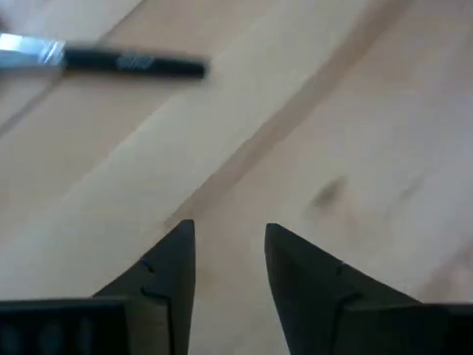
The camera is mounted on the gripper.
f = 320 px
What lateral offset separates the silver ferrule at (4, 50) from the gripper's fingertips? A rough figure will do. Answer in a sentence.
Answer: Compared with the fingertips, the silver ferrule at (4, 50) sits off to the side by 0.11 meters to the left.
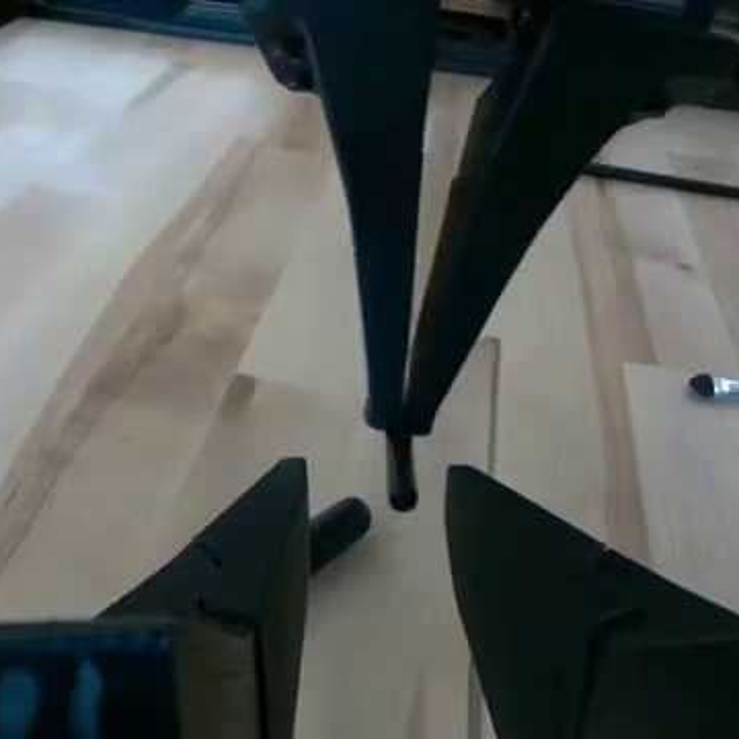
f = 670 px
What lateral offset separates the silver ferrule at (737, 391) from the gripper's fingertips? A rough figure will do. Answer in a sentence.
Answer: Compared with the fingertips, the silver ferrule at (737, 391) sits off to the side by 0.13 meters to the right.
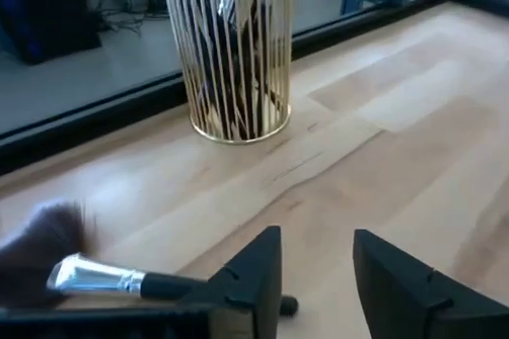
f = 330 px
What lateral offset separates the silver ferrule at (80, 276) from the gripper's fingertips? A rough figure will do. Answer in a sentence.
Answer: Compared with the fingertips, the silver ferrule at (80, 276) sits off to the side by 0.11 meters to the left.
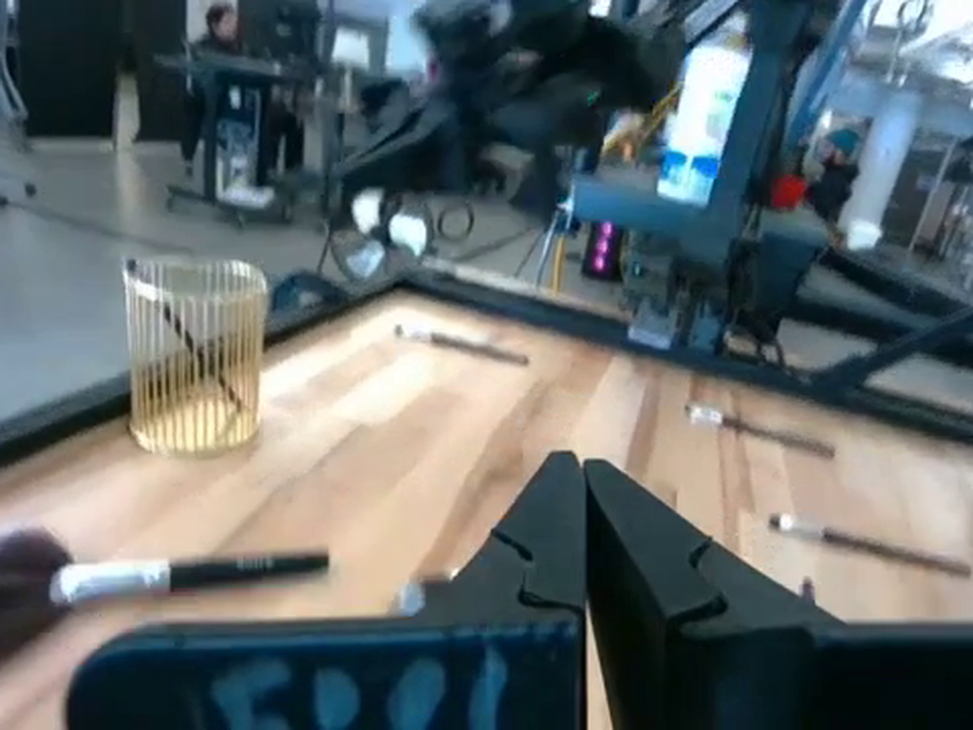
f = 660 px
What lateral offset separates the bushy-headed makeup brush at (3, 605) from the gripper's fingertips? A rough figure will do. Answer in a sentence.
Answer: Compared with the fingertips, the bushy-headed makeup brush at (3, 605) sits off to the side by 0.20 meters to the left.
